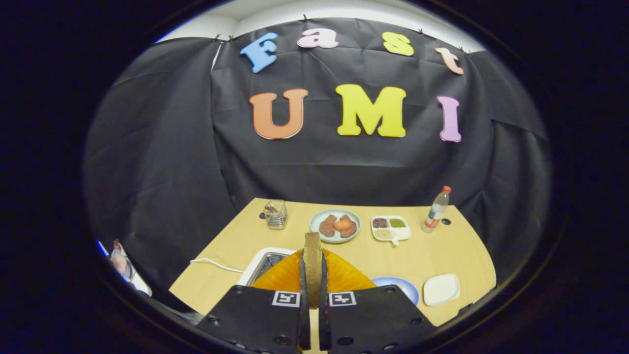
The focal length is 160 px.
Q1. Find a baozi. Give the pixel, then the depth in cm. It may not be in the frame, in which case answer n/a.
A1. n/a

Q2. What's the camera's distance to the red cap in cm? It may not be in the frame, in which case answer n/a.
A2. 43.3

